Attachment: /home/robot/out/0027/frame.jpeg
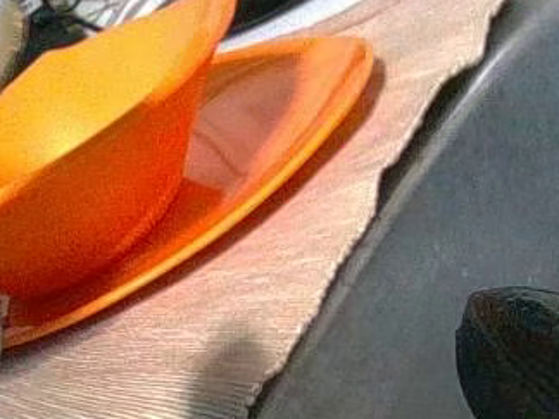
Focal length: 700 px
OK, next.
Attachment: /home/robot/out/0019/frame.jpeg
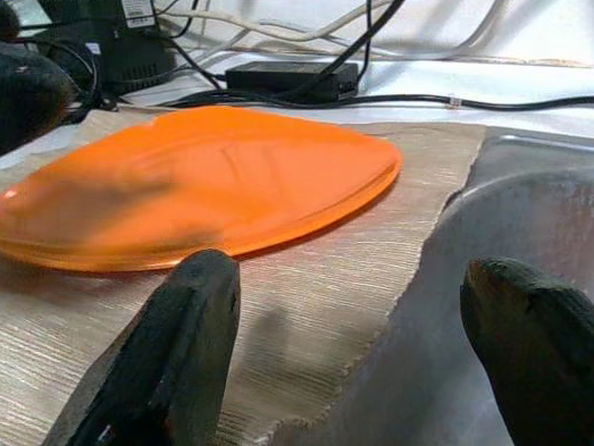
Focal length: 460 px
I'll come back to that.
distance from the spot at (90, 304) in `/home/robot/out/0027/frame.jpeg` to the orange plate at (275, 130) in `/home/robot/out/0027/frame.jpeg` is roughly 9.4 centimeters
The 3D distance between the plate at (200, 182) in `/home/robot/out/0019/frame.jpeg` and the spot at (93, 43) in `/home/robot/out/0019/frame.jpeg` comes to 36.9 centimeters.
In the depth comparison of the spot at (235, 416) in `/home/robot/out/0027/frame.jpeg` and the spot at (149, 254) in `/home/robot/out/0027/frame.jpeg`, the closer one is the spot at (235, 416) in `/home/robot/out/0027/frame.jpeg`.
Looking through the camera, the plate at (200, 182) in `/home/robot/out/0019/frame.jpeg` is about 27.0 centimeters away.
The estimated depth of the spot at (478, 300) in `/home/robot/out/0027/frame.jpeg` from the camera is 9.8 centimeters.
